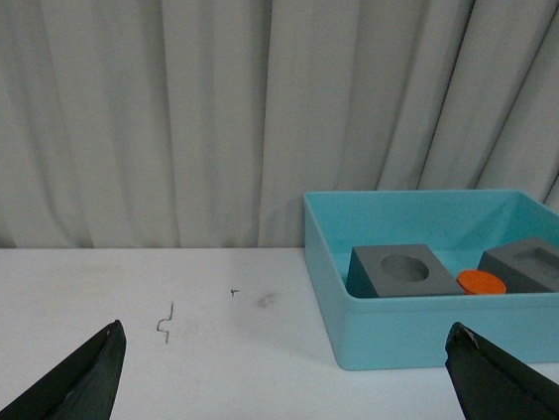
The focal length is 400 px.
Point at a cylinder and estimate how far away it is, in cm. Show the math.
Position in the image: (480, 283)
Edges: (457, 281), (502, 281)
Size in the image = 502 - 457 = 45 px
Physical size: about 4.7 cm
Depth = focal length * physical size / size in the image = 400 * 4.7 / 45 = 41.8 cm
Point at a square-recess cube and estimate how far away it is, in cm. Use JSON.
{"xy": [524, 265], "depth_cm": 44.0}
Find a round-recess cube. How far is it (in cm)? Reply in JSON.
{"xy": [405, 272], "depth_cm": 43.5}
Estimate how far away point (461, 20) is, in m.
0.443
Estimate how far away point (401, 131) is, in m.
0.511
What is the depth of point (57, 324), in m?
0.481
